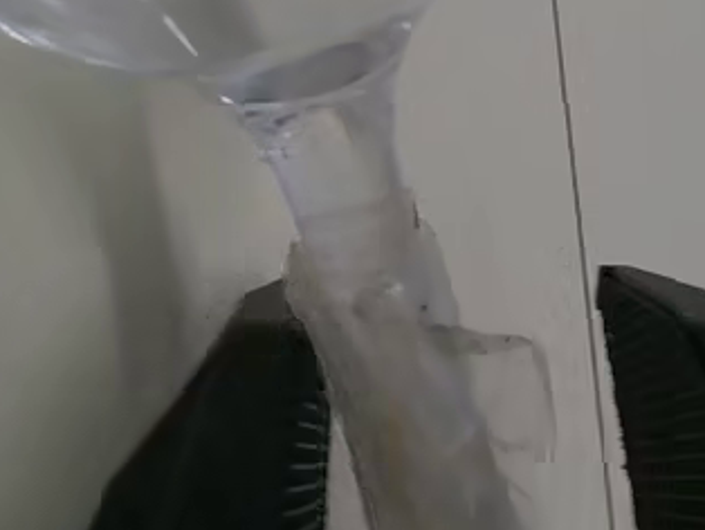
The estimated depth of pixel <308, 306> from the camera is 9.4 centimetres.
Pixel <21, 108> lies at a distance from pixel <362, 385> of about 4.6 centimetres.
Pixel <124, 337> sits 10.0 centimetres from the camera.
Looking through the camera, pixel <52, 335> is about 9.4 centimetres away.
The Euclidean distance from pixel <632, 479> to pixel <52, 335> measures 6.0 centimetres.
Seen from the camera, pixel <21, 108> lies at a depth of 9.2 centimetres.
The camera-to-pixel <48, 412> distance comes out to 9.2 centimetres.
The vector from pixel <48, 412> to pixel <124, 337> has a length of 1.2 centimetres.
